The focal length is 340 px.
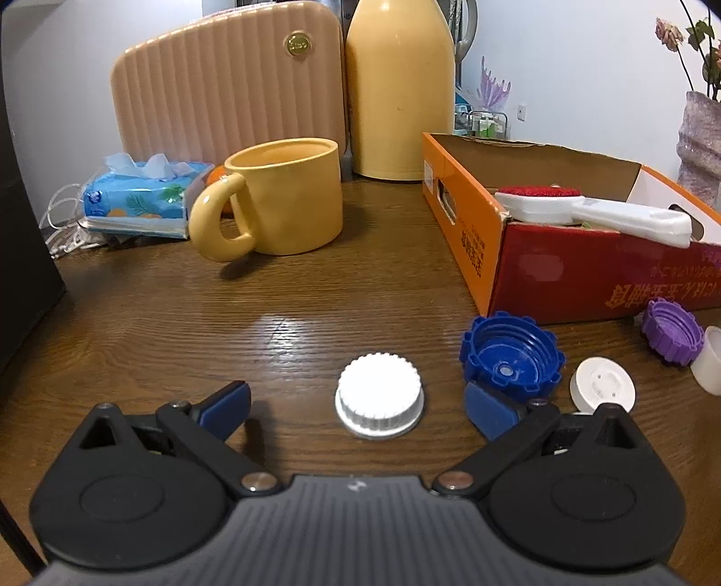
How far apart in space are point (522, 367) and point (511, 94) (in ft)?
6.678

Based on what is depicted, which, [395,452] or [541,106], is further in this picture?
[541,106]

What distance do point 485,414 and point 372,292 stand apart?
0.412ft

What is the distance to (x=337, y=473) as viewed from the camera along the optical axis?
13.0cm

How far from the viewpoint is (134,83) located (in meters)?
0.283

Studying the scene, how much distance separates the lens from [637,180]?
1.072 ft

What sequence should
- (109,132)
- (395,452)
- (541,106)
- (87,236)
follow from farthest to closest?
(109,132)
(541,106)
(87,236)
(395,452)

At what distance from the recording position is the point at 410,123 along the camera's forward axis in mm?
356

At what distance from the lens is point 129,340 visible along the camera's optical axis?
0.649 feet

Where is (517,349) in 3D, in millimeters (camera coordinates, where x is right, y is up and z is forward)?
(84, -25, 164)

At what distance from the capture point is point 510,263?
0.160m

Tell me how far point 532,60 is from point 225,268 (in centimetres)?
183.9

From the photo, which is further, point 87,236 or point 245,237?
point 87,236

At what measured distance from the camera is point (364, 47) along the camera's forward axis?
0.309m

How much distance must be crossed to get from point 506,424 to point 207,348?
0.556 ft

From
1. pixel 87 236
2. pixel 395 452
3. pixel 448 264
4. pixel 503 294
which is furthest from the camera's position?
pixel 87 236

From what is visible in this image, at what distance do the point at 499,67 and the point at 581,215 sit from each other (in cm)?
214.5

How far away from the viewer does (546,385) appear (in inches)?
5.17

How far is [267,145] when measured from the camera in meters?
0.287

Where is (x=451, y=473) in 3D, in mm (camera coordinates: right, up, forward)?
(19, -36, 62)

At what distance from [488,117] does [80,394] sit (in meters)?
2.125

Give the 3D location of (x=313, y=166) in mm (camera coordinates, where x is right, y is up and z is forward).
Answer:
(-34, 100, 234)

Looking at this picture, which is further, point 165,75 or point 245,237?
point 165,75
